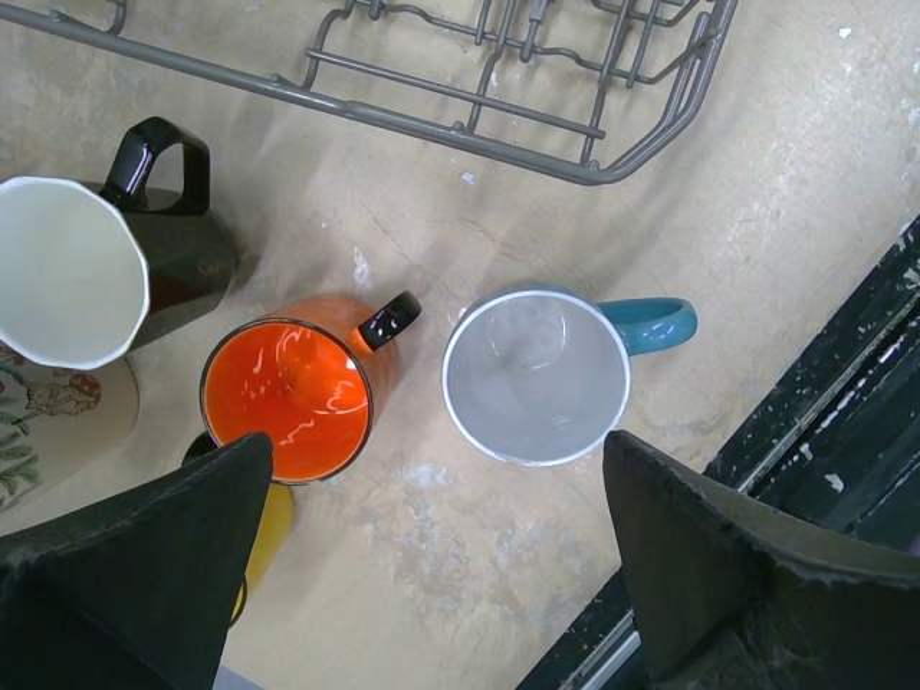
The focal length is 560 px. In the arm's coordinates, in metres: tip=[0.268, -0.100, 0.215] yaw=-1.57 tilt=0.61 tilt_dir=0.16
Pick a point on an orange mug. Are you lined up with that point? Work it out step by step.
Orange mug: pixel (305, 374)
Spot straight below the gripper: (486, 314)
Offset right in the picture ≈ -0.115 m
Offset up in the picture ≈ -0.040 m
Picture right, in the arm's axes = (cos(yaw), sin(yaw)) = (cos(-1.57), sin(-1.57)) = (0.001, -1.000)
Picture up, in the arm's axes = (-sin(yaw), cos(yaw)) = (1.000, 0.001)
Move = offset right × picture right + offset up × picture up = -0.115 × (0.001, -1.000) + (-0.040) × (1.000, 0.001) = (-0.040, 0.115) m
New position = tip + move = (0.268, -0.100) + (-0.040, 0.115) = (0.228, 0.015) m
Length of the move = √((-0.040)² + 0.115²) = 0.122 m
Lined up (within 0.02 m)? 0.122 ≥ 0.02, so no
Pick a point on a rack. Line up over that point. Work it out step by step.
Rack: pixel (509, 29)
Spot straight below the gripper: (486, 314)
Offset right in the picture ≈ 0.011 m
Offset up in the picture ≈ 0.158 m
Picture right, in the arm's axes = (cos(yaw), sin(yaw)) = (cos(-1.57), sin(-1.57)) = (0.001, -1.000)
Picture up, in the arm's axes = (-sin(yaw), cos(yaw)) = (1.000, 0.001)
Move = offset right × picture right + offset up × picture up = 0.011 × (0.001, -1.000) + 0.158 × (1.000, 0.001) = (0.158, -0.011) m
New position = tip + move = (0.268, -0.100) + (0.158, -0.011) = (0.426, -0.111) m
Length of the move = √(0.158² + (-0.011)²) = 0.158 m
Lined up already (within 0.02 m)? 0.158 ≥ 0.02, so no
